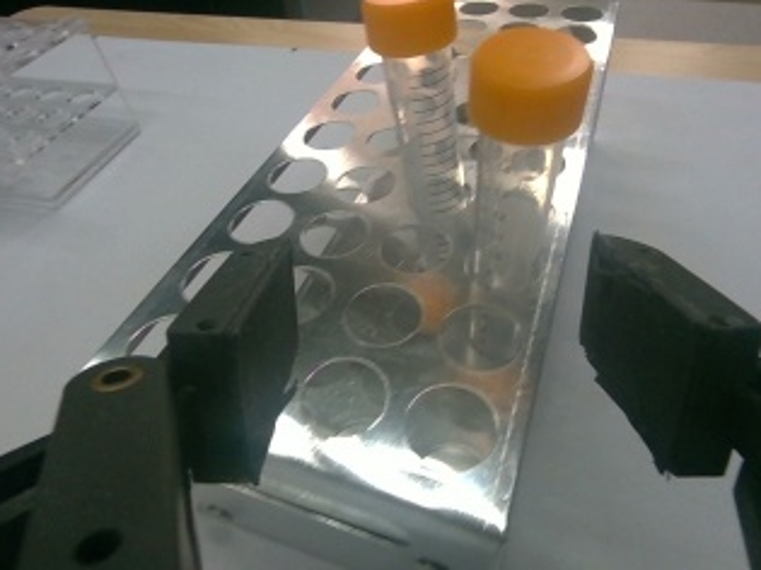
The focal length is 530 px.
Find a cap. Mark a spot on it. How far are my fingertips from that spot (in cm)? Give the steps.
Where the fingertips would meet: pixel (444, 310), depth ≈ 11.2 cm
Cap: pixel (530, 61), depth ≈ 8.7 cm
Forward = object depth − fingertip depth = 8.7 − 11.2 = -2.5 cm
Right of the fingertips ≈ 1.2 cm
Down from the fingertips ≈ -4.3 cm
Total distance = √(forward² + right² + down²) = √((-2.5)² + 1.2² + (-4.3)²) = 5.1 cm
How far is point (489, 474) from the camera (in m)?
0.100
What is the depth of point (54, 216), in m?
0.288
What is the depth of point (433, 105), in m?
0.127
